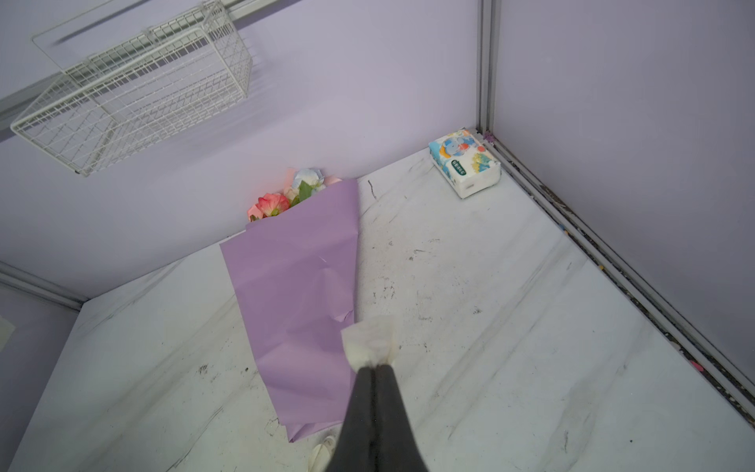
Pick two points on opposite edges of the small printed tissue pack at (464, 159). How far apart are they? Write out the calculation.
Real size: about 13.8 cm
Endpoints: (446, 135), (485, 187)
Apparent size = sqrt((485 - 446)^2 + (187 - 135)^2) = 65 px
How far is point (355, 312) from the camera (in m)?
0.480
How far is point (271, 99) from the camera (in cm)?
53.5
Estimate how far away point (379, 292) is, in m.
0.489
